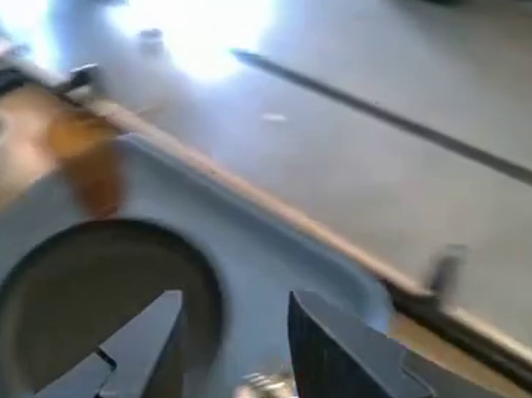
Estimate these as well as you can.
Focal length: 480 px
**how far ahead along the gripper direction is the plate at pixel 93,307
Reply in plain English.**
For the fingertips to be even with the plate at pixel 93,307, the arm must advance 35.8 cm.

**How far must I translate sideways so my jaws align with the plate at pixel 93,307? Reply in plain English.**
Measured sideways from the fingers, the position of the plate at pixel 93,307 is 12.4 cm left.

